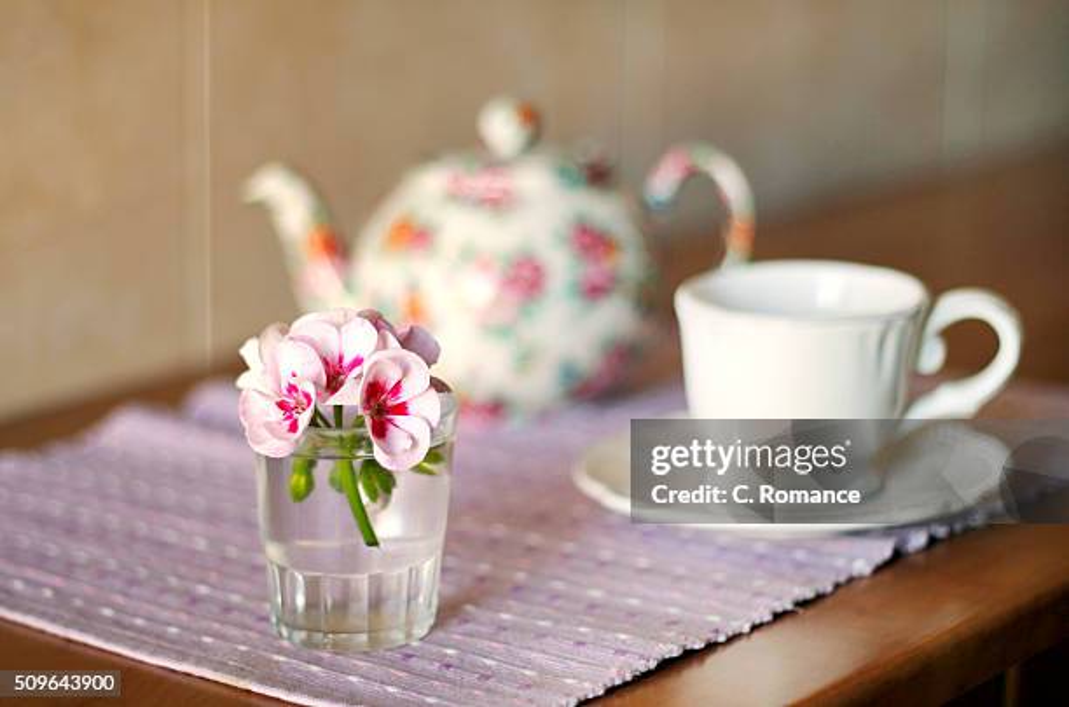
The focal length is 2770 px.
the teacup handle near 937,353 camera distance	100.4 cm
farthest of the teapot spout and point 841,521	The teapot spout
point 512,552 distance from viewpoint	96.4 cm
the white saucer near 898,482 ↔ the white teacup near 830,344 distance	6.6 cm
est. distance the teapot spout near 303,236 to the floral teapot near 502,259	8.3 cm
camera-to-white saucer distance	99.4 cm
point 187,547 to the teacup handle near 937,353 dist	27.8 cm
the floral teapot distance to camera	108.7 cm
